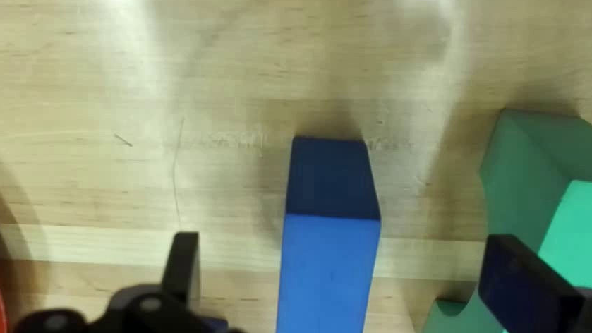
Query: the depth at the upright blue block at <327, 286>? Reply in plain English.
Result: The z-distance from the camera to the upright blue block at <327, 286> is 19.3cm.
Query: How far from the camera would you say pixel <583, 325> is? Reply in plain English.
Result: From the lens, pixel <583, 325> is about 10.7cm away.
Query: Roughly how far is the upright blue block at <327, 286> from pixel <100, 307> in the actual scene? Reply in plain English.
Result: In the real scene, the upright blue block at <327, 286> and pixel <100, 307> are separated by 18.7cm, point to point.
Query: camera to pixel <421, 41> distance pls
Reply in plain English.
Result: Relative to the camera, pixel <421, 41> sits at a depth of 23.8cm.
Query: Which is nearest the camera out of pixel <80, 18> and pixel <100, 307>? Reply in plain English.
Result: Of pixel <100, 307> and pixel <80, 18>, the one nearer the lens is pixel <80, 18>.
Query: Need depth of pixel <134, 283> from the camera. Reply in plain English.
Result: Along the camera's viewing axis, pixel <134, 283> is 30.4cm out.
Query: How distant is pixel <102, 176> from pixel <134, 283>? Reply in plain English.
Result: A string stretched from pixel <134, 283> to pixel <102, 176> would measure 7.3cm.
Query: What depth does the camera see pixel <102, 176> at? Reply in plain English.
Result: The distance from the camera to pixel <102, 176> is 27.3cm.
